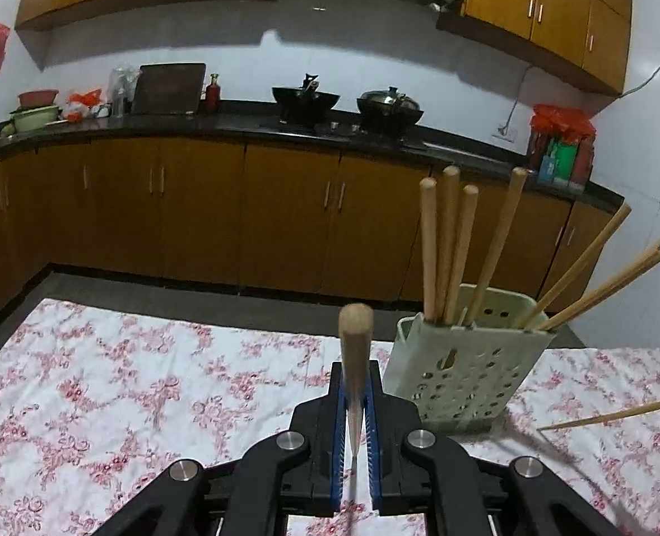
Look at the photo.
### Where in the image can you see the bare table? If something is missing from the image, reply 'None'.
None

### Find the table. Give the pixel, then the depth in m. If something is missing from the image, reply 'None'.
[76, 397], 0.27 m

### Range to the pale green perforated holder? Answer in a sentence. If something is missing from the image, reply 'None'.
It's 0.27 m away.

### Point [291, 110] is how far from the camera? Answer in a sentence.
It's about 1.44 m away.

